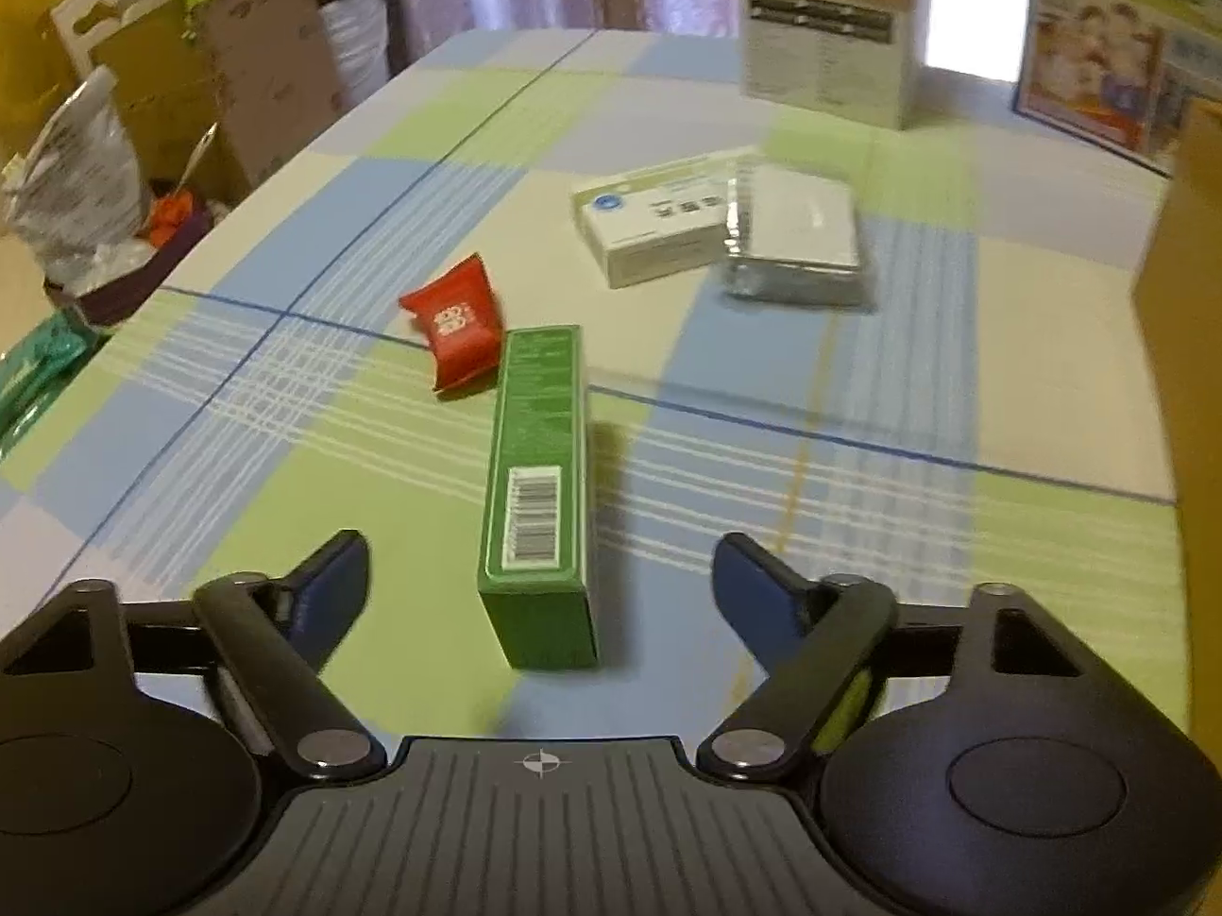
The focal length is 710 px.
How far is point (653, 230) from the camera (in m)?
0.34
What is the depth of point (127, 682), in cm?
6.0
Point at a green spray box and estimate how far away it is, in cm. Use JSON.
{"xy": [534, 558], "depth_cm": 18.8}
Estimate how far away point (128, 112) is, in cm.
95.1
